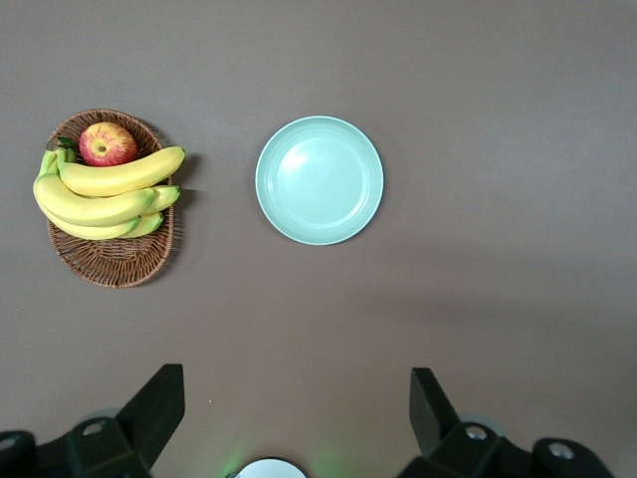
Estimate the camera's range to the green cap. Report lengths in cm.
No green cap visible

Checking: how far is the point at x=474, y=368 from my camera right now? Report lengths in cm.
66.6cm

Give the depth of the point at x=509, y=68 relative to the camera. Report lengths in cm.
58.8cm

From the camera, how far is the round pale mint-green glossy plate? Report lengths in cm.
61.7cm

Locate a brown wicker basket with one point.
x=109, y=261

